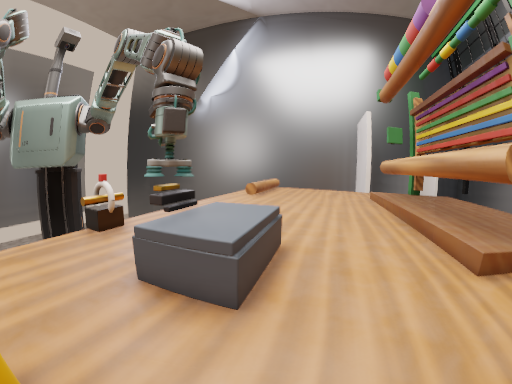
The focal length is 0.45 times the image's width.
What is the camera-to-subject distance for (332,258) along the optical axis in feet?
1.15

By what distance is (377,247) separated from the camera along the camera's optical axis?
39.3 centimetres

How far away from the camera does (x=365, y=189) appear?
176.1 centimetres

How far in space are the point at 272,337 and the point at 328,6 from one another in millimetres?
3182

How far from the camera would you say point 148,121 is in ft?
10.09

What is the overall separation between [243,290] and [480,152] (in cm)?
47.7

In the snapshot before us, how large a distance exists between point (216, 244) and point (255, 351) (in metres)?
0.10

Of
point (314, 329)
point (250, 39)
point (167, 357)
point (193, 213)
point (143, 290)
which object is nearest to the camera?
point (167, 357)

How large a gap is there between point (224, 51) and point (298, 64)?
3.353ft

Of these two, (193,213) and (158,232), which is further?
(193,213)

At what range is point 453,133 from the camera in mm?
572

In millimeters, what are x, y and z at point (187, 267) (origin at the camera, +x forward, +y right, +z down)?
(221, -71, 78)

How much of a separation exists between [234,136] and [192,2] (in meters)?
1.86

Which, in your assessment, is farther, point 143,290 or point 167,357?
point 143,290

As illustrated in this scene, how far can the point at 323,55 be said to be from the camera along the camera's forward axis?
2271 mm

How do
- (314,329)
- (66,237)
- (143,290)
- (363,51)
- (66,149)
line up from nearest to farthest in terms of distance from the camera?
(314,329) → (143,290) → (66,237) → (66,149) → (363,51)

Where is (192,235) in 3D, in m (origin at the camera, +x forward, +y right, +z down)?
(0.218, -0.063, 0.043)

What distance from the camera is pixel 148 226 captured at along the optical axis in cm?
24.1

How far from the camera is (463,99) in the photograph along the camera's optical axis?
477 mm

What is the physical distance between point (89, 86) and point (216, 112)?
10.939ft

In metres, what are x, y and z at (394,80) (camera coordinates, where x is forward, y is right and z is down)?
(0.782, 0.602, -0.485)

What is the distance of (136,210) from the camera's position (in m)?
3.29

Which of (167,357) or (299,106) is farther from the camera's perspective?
(299,106)
